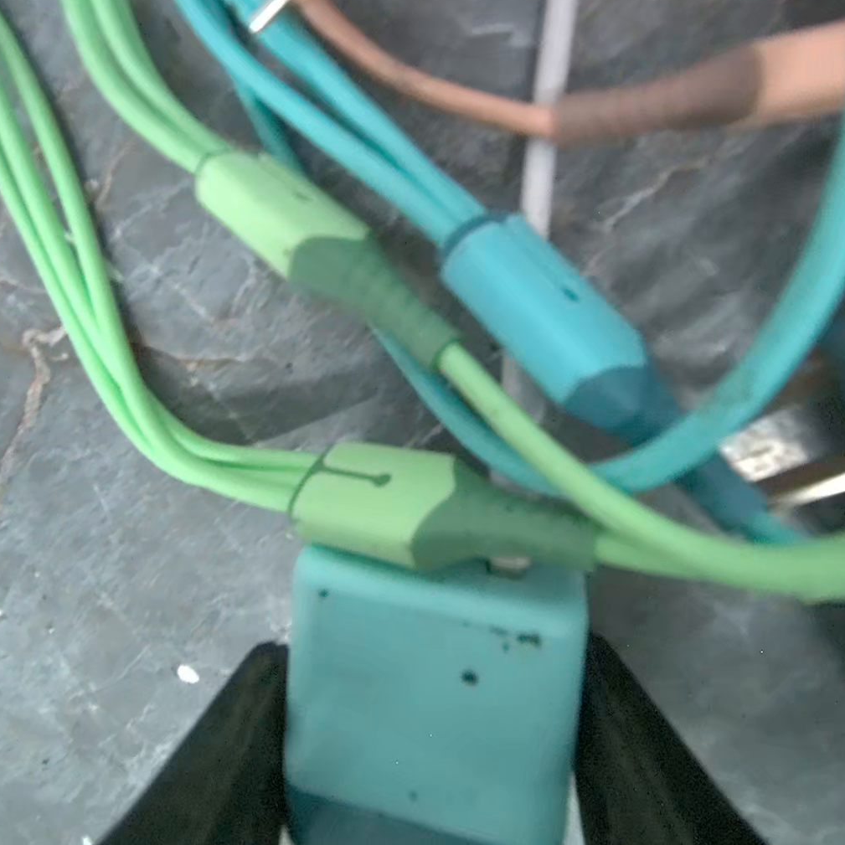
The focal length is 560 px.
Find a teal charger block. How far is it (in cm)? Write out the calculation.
Location: (437, 668)
Edges: (287, 698), (578, 713)
Apparent size = √((578 - 287)² + (713 - 698)²) = 291 px
Real size ≈ 3.8 cm
Distance from the camera = focal length · real size / apparent size = 560 · 3.8 / 291 = 7.3 cm
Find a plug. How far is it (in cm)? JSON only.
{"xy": [404, 507], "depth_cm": 7.1}
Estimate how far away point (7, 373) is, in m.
0.111
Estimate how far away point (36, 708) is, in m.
0.127
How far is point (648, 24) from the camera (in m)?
0.075
